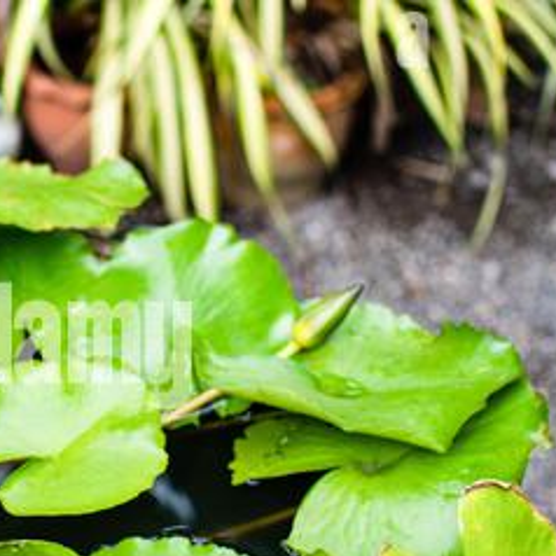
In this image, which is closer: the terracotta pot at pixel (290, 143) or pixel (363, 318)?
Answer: pixel (363, 318)
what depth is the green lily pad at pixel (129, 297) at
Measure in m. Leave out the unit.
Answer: 1.27
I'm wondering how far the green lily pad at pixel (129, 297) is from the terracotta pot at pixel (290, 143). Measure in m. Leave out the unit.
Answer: 0.91
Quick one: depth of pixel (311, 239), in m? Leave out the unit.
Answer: 2.15
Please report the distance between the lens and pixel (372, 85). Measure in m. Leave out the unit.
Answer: 2.22
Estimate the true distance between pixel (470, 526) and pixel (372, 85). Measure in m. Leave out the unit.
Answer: 1.23
